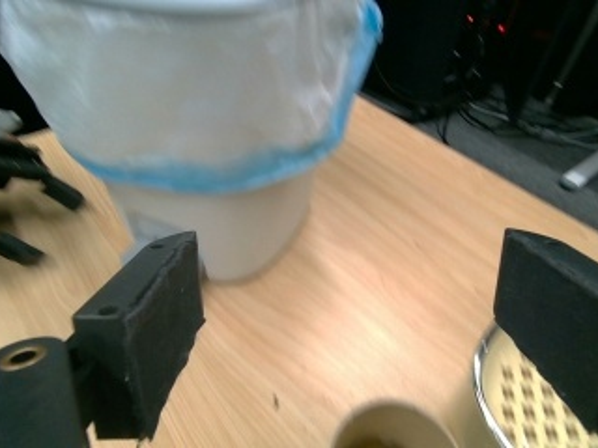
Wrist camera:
Comparing the spot at pixel (271,211) with the spot at pixel (189,176), the object at greater depth is the spot at pixel (271,211).
In camera coordinates, the spot at pixel (393,19) has a depth of 1.619 meters.
The image puts the spot at pixel (38,161) at a depth of 0.409 meters.
The range from the camera to the spot at pixel (36,202) is 0.443 meters.
The camera is separated from the spot at pixel (286,351) by 0.336 meters.
